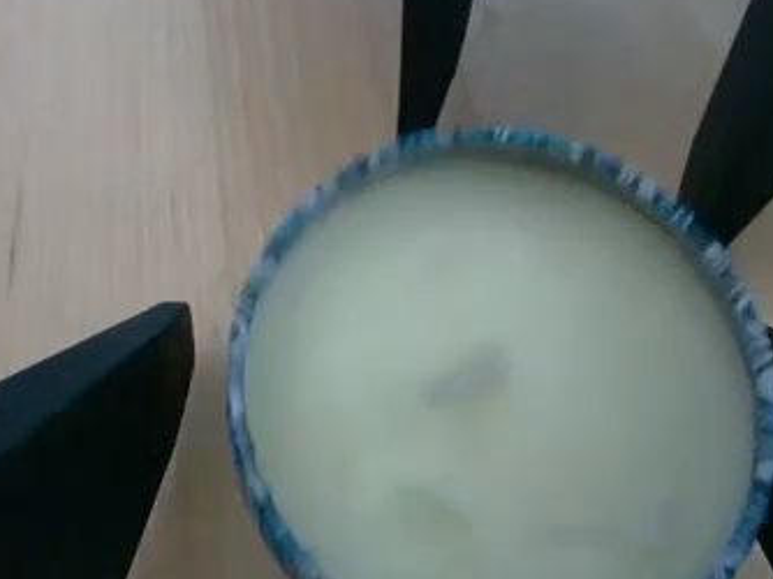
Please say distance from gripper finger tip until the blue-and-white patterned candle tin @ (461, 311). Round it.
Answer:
From the end effector fingertips to the blue-and-white patterned candle tin @ (461, 311) it is 0.03 metres.
